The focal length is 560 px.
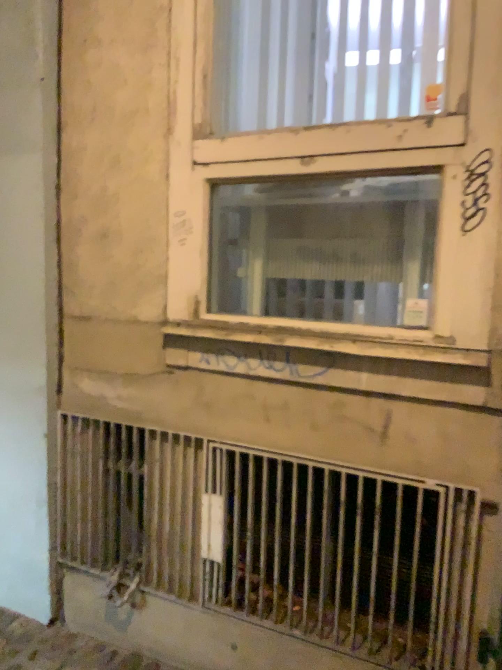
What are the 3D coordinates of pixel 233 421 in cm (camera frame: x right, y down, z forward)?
(-6, 31, 185)

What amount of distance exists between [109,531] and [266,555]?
62 centimetres

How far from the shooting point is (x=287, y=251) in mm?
1935

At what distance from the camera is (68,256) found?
6.99 feet

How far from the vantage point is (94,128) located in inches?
79.6

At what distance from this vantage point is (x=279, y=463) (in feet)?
6.68

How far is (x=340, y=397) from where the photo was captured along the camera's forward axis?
1.67 m

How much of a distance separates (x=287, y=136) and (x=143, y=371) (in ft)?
3.09

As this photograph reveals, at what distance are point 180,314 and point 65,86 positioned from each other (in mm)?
961

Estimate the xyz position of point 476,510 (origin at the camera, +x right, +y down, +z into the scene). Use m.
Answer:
(0.62, 0.50, 1.54)

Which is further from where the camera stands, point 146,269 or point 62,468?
point 62,468

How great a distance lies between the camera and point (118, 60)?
1.95 m

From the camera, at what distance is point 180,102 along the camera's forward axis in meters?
1.83

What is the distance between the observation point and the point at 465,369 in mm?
1481

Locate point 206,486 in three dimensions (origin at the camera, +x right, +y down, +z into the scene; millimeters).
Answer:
(-148, 542, 1915)

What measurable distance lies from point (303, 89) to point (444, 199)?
28.3 inches

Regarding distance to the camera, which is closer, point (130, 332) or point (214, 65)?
point (214, 65)

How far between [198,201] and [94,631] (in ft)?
5.60

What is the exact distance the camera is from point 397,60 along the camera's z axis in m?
1.59

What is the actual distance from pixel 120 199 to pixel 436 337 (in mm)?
1176

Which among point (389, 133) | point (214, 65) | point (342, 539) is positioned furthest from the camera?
point (342, 539)

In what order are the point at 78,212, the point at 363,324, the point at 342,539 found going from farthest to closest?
the point at 78,212 → the point at 342,539 → the point at 363,324

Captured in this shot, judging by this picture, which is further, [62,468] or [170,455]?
[62,468]
